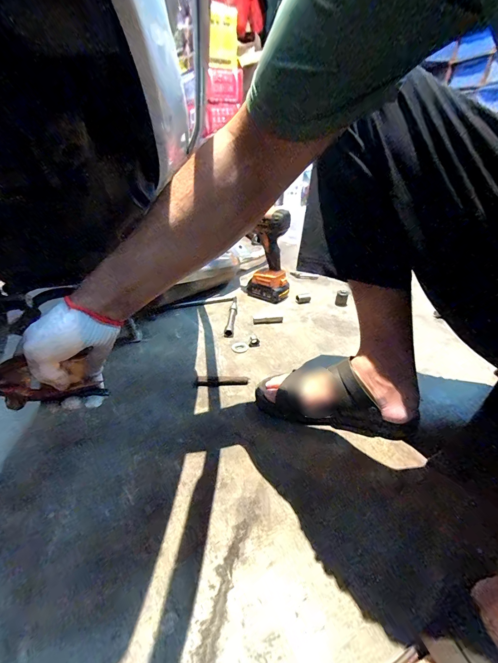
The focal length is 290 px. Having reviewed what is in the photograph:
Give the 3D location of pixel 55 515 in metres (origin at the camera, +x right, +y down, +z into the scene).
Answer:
(-0.246, 0.234, 0.351)

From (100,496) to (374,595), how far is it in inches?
13.62

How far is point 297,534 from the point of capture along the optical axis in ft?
1.121

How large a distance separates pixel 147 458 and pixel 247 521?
0.171 metres

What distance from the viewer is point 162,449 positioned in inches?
17.18

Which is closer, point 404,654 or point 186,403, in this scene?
point 404,654

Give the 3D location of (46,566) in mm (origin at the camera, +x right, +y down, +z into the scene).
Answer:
(-227, 264, 306)

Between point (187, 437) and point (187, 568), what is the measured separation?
6.94 inches

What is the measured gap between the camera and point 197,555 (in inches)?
12.66

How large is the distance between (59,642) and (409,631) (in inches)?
13.26

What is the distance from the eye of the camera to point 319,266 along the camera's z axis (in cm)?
44.3

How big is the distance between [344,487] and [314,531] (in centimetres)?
7.9

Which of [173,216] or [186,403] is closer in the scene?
[173,216]

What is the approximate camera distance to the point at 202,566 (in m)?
0.313

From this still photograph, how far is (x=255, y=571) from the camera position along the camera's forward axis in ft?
1.017

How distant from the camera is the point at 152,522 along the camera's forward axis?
35.1 centimetres

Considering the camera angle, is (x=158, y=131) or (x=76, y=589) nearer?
(x=76, y=589)

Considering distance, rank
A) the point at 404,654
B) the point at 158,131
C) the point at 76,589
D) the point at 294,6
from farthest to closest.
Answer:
the point at 158,131 > the point at 76,589 > the point at 404,654 > the point at 294,6

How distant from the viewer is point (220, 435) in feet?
1.518

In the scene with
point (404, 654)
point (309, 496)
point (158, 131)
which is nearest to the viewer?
point (404, 654)

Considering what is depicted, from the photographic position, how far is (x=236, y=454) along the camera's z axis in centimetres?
43.6

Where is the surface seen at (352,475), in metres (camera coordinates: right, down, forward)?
(0.151, 0.214, 0.424)

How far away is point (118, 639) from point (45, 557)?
125 millimetres
